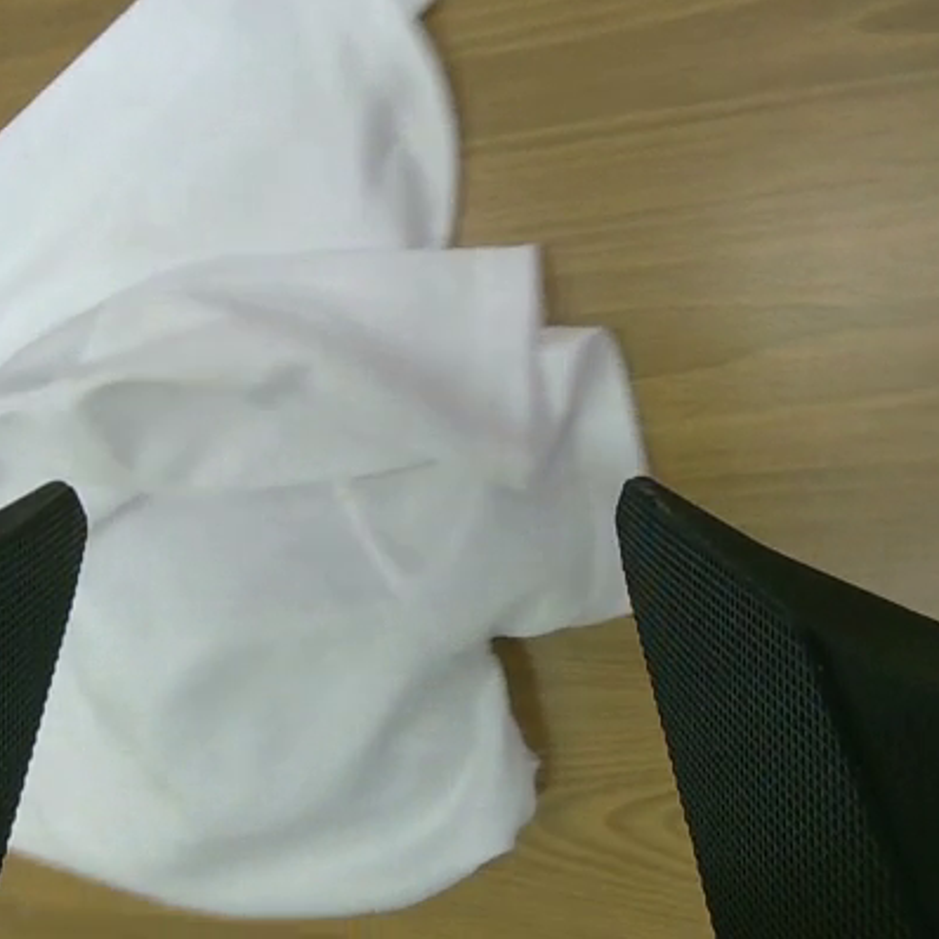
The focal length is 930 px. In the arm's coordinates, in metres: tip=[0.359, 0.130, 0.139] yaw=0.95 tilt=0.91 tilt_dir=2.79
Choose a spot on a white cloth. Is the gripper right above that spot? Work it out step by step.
White cloth: pixel (189, 303)
Going straight down, the gripper lands at: (486, 449)
Gap right in the picture ≈ -0.078 m
Gap up in the picture ≈ 0.040 m
Picture right, in the arm's axes = (cos(yaw), sin(yaw)) = (cos(0.95), sin(0.95)) = (0.582, 0.813)
Picture up, in the arm's axes = (-sin(yaw), cos(yaw)) = (-0.813, 0.582)
Move = gap right × picture right + gap up × picture up = -0.078 × (0.582, 0.813) + 0.040 × (-0.813, 0.582) = (-0.078, -0.040) m
Target = tip + move = (0.359, 0.130) + (-0.078, -0.040) = (0.281, 0.090) m
Distance to move = √((-0.078)² + (-0.040)²) = 0.088 m
Lined up (within 0.02 m)? 0.088 ≥ 0.02, so no
